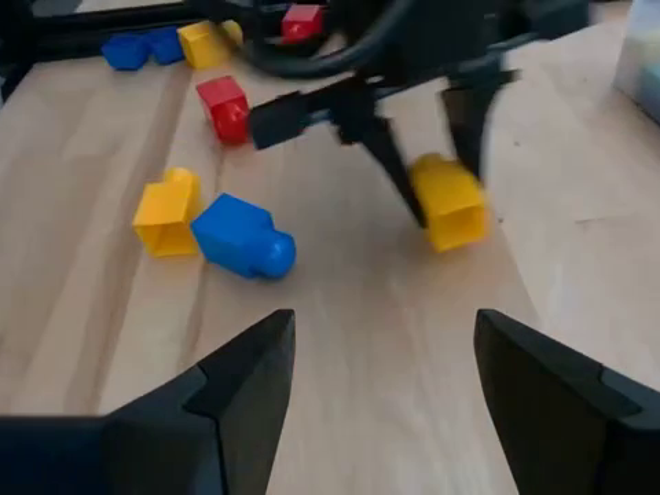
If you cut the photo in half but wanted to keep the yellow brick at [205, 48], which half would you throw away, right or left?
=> right
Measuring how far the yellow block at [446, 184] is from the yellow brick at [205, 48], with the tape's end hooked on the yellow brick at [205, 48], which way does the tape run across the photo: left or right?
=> right
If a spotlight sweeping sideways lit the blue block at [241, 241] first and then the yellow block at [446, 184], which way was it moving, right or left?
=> right
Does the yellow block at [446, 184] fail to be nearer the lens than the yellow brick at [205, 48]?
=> no
